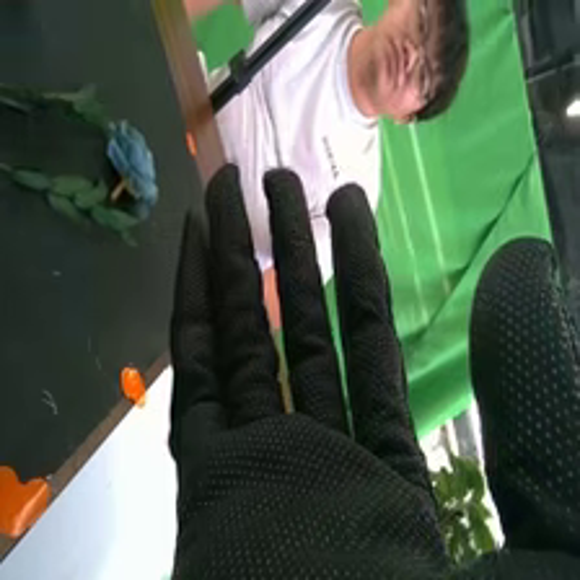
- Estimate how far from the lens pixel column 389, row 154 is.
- 152.6 cm.
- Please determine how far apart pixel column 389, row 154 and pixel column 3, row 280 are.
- My estimate is 157.5 cm.
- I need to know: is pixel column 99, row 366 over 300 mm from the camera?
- No.
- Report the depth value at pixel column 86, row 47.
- Its depth is about 24.3 cm.
